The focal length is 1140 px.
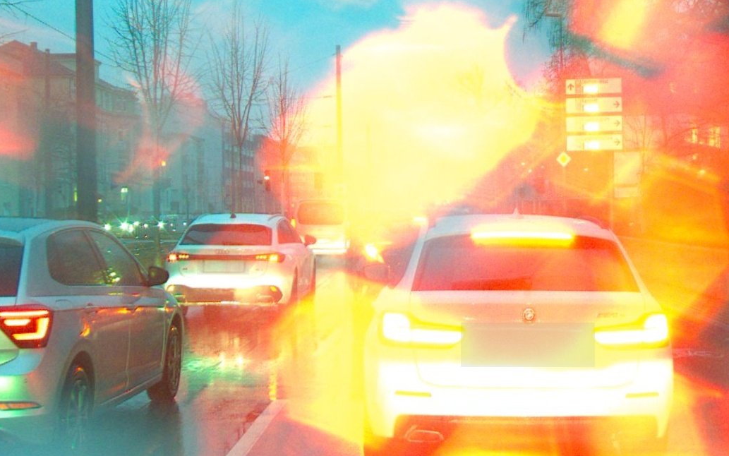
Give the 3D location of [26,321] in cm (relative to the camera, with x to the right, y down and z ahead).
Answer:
(-184, 49, 645)

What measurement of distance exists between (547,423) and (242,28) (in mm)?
29647

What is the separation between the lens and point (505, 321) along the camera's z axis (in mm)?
6081

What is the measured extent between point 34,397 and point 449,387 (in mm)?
2247

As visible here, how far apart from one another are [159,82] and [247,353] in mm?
10288

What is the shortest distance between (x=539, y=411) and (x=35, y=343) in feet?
9.01

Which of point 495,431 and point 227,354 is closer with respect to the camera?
point 495,431

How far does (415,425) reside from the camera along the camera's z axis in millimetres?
6060

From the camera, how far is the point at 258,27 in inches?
1352

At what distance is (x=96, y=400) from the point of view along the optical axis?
6.49 meters

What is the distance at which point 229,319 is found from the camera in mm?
15809

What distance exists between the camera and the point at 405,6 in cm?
3552

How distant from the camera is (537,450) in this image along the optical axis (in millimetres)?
6012

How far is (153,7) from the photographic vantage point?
24.3 m

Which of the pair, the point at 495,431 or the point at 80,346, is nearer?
the point at 495,431

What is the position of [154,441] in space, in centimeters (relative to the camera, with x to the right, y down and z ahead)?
(-139, 135, 777)

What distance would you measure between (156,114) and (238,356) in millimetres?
9918

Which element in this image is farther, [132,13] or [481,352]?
[132,13]

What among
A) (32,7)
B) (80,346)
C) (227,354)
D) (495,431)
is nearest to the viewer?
(495,431)

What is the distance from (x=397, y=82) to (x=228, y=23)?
29.6 metres

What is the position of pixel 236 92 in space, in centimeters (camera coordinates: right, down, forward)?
(-381, -385, 3454)

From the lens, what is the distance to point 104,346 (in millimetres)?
7236

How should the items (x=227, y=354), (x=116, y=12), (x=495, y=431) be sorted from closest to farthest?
(x=495, y=431)
(x=227, y=354)
(x=116, y=12)
